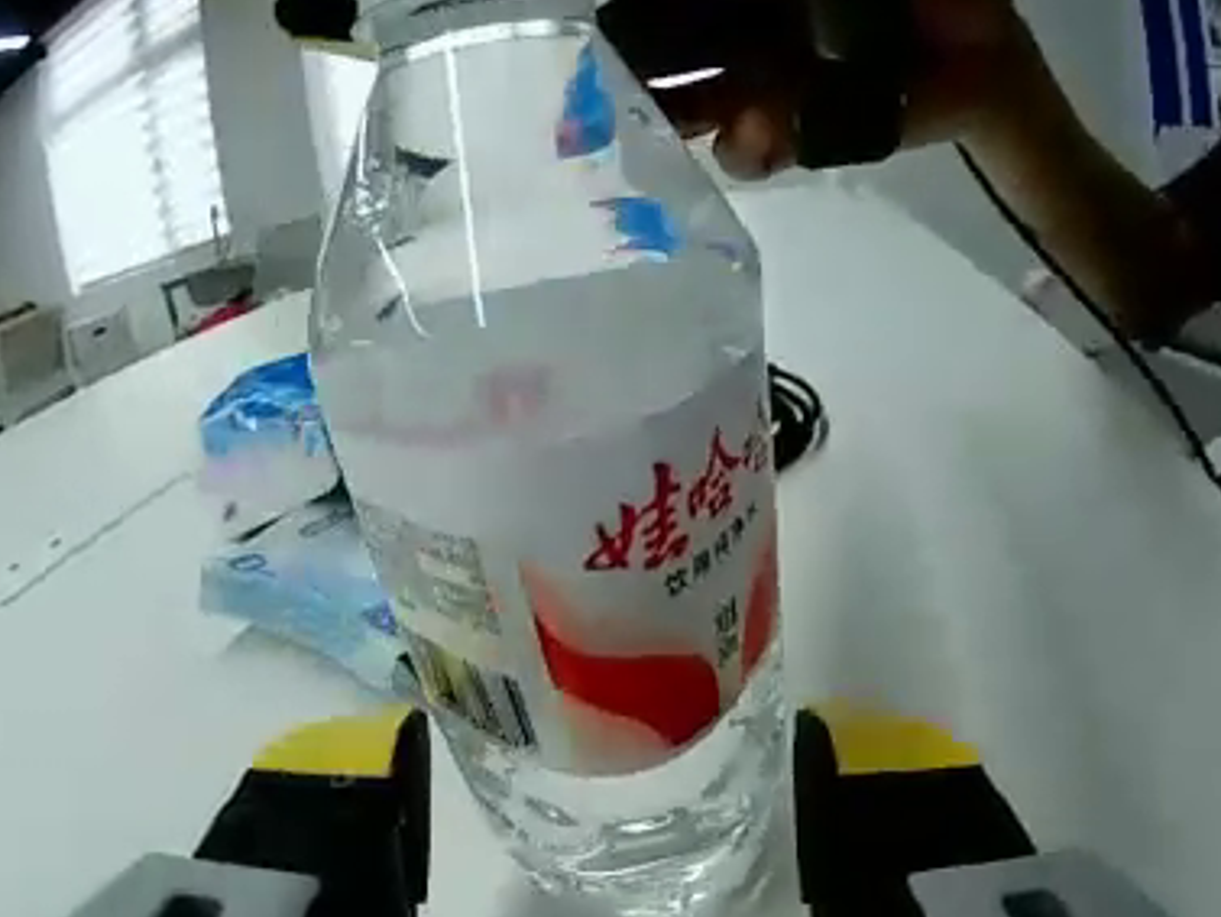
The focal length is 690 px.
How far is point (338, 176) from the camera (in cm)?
265.0
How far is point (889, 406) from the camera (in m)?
0.34
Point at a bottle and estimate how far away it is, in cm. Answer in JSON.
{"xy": [536, 306], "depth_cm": 6.6}
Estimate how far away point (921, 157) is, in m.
2.09
